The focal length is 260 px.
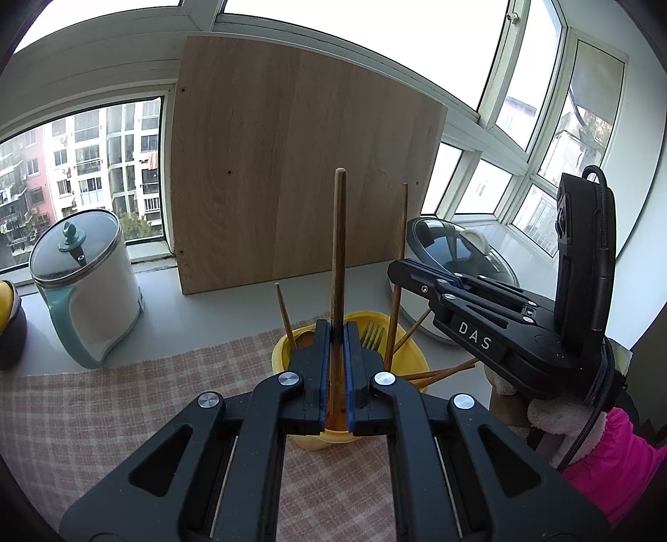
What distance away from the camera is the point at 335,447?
0.868 ft

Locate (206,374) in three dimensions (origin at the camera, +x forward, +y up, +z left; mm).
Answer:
(295, -151, 175)

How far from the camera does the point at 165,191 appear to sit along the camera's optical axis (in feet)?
1.186

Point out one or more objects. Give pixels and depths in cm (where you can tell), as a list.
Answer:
- fork [372, 336]: 28.3 cm
- checked cloth [104, 409]
- brown chopstick [339, 233]
- wooden board [292, 166]: 38.4 cm
- yellow utensil cup [411, 355]: 25.3 cm

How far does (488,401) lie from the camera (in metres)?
0.366

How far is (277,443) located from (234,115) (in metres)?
0.368

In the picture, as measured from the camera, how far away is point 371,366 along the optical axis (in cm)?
8.8

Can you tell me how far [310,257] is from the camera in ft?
1.650

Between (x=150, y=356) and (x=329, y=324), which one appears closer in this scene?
(x=329, y=324)

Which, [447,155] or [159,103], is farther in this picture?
[447,155]

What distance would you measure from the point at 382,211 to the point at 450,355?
13.04 inches

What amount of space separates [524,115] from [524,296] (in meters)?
1.281

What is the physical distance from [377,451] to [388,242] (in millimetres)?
457

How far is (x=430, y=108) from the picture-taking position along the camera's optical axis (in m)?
0.459

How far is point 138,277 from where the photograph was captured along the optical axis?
379 mm

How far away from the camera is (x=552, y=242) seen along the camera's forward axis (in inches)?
44.78

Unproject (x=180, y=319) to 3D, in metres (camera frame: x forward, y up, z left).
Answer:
(0.351, -0.089, 0.246)

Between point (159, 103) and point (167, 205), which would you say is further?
point (167, 205)
